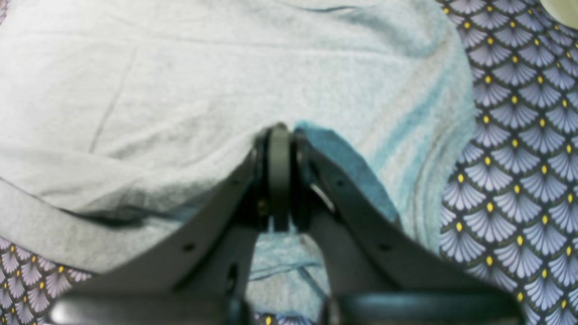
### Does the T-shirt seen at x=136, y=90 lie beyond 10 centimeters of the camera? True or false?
true

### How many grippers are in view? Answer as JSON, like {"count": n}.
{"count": 1}

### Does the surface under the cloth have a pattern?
Yes, it has a repeating scallop-like pattern.

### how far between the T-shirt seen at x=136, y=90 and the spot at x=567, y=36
44.9 centimeters

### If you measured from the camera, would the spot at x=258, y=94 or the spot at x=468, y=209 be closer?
the spot at x=468, y=209

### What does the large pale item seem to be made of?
Soft woven or knit fabric

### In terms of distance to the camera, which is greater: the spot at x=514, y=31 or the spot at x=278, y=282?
the spot at x=514, y=31

